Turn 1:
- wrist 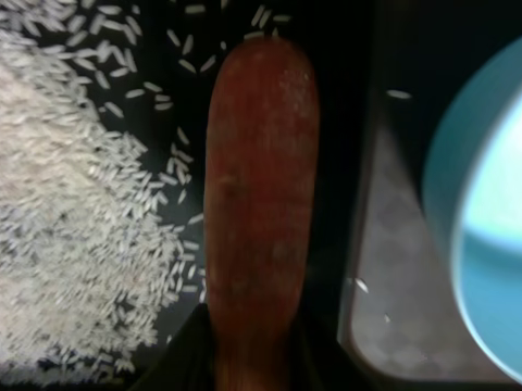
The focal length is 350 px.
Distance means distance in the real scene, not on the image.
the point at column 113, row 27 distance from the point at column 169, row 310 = 11.0 cm
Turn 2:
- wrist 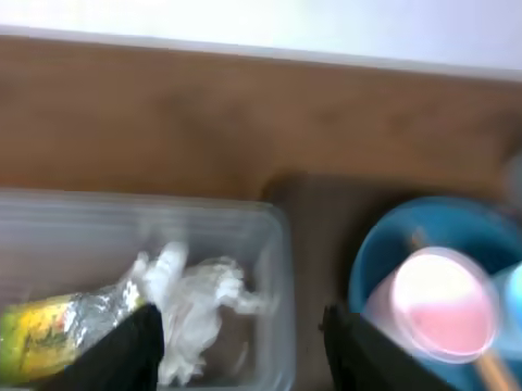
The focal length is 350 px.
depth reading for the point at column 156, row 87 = 42.9 cm
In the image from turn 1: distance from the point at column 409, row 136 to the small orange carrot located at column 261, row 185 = 7.1 cm
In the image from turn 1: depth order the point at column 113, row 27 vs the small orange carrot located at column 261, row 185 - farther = The point at column 113, row 27
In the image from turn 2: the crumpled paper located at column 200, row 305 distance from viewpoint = 29.5 cm
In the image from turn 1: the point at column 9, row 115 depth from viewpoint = 11.8 cm
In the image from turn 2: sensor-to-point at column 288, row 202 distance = 38.3 cm
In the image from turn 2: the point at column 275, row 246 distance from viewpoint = 26.7 cm
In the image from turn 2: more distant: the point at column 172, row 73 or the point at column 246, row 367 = The point at column 172, row 73
